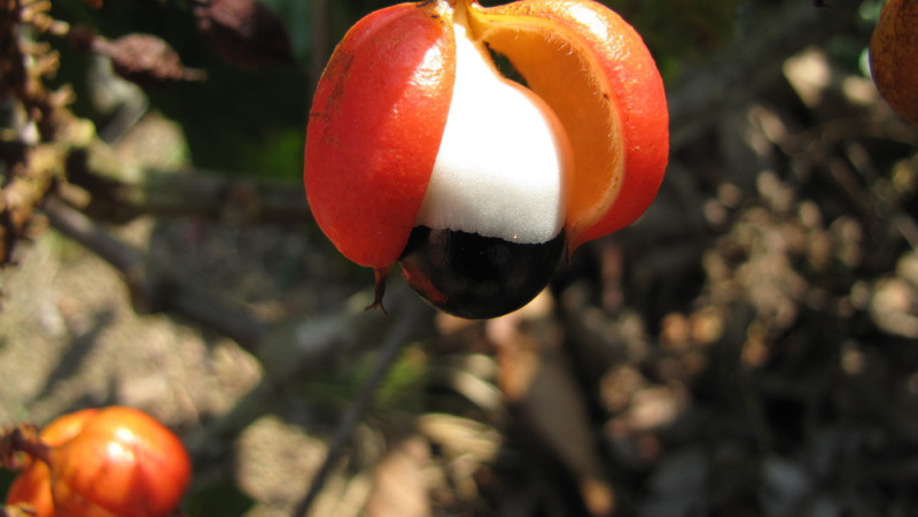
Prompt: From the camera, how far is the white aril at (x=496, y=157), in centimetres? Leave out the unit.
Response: 7.5

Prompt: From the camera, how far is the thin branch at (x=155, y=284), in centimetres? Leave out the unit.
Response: 16.4

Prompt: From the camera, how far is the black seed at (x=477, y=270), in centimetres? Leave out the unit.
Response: 7.8

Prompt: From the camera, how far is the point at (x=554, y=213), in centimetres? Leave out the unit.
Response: 7.8

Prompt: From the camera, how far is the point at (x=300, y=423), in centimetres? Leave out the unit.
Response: 21.2

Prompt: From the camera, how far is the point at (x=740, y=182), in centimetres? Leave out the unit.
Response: 22.2

